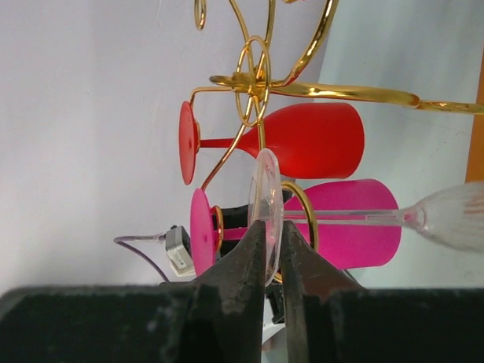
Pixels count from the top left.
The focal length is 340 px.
- rack pixel: (346, 94)
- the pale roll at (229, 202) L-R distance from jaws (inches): Pale roll not found
